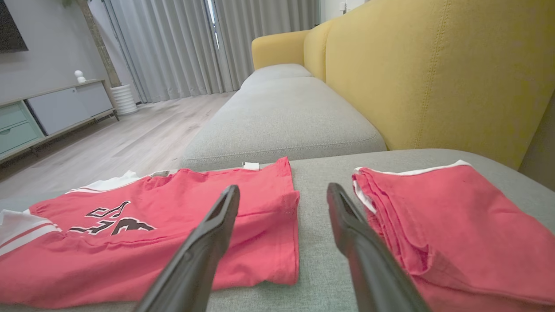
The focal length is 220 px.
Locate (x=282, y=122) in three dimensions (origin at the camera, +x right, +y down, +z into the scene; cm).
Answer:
(1.5, -9.2, 61.9)

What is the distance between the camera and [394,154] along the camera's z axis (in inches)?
15.23

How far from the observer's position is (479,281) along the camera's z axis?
130 mm

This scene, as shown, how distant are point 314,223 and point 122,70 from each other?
13.348 ft

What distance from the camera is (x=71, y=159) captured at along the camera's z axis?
1662 mm

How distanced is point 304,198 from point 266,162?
27.9 centimetres

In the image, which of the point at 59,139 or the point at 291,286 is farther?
the point at 59,139

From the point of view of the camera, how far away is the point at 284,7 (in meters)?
3.12

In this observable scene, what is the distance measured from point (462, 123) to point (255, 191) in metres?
0.46

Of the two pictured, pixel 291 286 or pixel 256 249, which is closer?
pixel 291 286

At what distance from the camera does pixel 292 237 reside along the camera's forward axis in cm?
20.5

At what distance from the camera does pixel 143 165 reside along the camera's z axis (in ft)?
4.55

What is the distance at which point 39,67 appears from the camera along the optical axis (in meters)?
2.11

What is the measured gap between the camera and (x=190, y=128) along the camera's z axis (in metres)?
1.97

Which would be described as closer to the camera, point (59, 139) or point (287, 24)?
point (59, 139)

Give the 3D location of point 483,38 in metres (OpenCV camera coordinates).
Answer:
(0.370, -0.211, 0.385)

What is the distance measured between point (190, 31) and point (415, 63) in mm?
3570

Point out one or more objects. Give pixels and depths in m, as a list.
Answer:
- yellow backrest (439,76): 0.427 m
